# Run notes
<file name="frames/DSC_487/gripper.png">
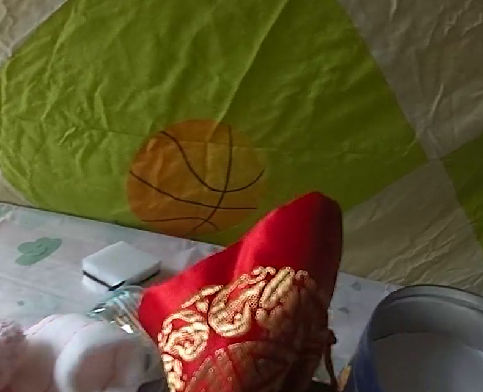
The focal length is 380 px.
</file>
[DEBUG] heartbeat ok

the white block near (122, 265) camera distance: 12.7 in
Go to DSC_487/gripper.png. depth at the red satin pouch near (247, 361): 3.0 in
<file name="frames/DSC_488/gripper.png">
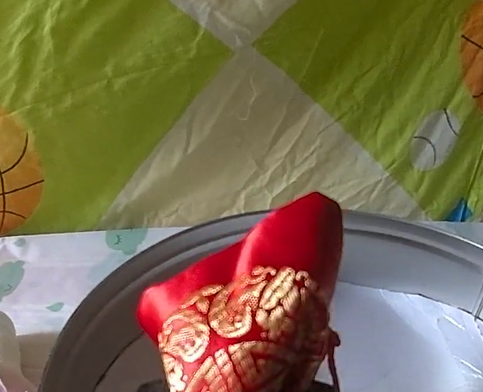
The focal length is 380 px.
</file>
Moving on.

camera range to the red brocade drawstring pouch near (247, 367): 2.9 in
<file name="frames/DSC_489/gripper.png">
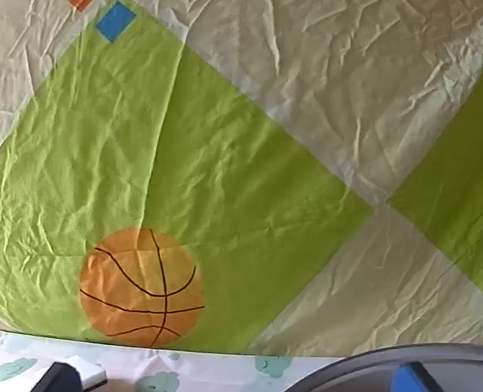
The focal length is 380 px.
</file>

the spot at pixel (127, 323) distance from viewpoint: 15.4 in
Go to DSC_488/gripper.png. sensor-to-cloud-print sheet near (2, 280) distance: 10.8 in
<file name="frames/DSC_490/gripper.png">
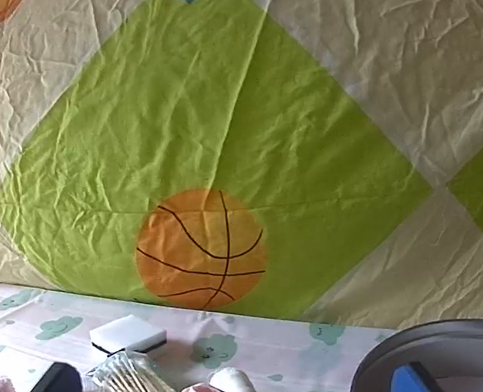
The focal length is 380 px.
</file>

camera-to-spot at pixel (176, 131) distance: 14.8 in
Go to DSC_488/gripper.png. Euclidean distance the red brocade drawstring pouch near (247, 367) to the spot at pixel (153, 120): 10.5 in
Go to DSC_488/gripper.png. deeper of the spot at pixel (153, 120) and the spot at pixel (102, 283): the spot at pixel (153, 120)
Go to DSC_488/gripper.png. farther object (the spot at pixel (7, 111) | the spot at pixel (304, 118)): the spot at pixel (304, 118)
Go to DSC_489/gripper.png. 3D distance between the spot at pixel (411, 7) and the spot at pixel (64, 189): 16.2 in
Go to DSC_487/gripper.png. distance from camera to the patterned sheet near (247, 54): 13.4 in
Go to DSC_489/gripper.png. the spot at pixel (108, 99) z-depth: 14.3 in
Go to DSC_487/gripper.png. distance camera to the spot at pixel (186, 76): 13.8 in
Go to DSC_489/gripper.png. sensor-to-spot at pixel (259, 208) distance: 14.0 in
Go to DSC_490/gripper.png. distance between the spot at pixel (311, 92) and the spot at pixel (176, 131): 5.5 in
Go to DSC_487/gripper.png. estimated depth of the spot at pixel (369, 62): 13.3 in
